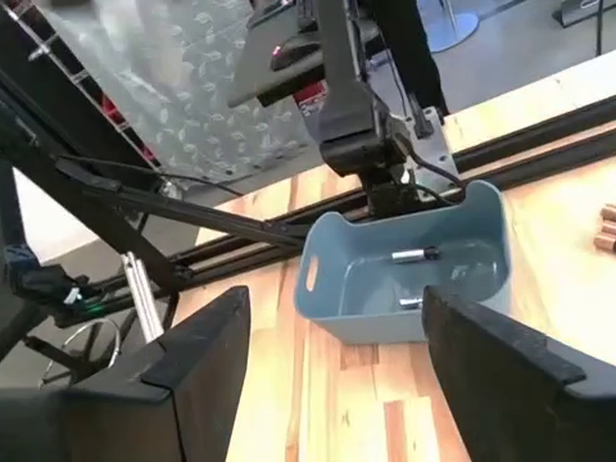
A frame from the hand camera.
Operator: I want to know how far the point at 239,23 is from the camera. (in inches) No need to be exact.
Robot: About 75 inches
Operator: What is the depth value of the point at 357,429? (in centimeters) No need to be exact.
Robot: About 39 centimeters
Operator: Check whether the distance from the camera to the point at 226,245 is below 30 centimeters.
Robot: No
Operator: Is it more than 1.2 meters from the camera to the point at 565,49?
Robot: Yes
